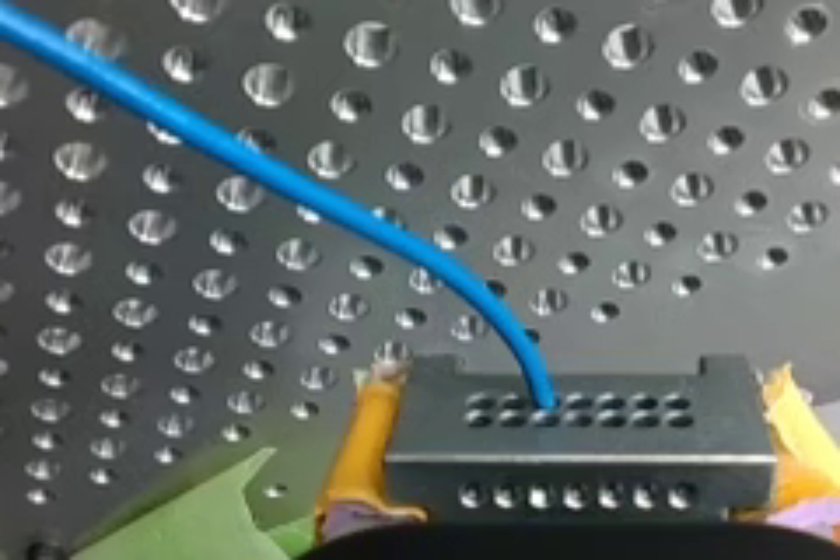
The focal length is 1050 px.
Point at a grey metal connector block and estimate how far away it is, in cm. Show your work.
Pixel: (582, 463)
Opposite edges: (393, 439), (768, 439)
Size in the image = 768 - 393 = 375 px
Physical size ≈ 4.0 cm
Depth = focal length · physical size / size in the image = 1050 · 4.0 / 375 = 11.2 cm
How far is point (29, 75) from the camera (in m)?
0.180
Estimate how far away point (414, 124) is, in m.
0.198
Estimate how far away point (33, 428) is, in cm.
25.9
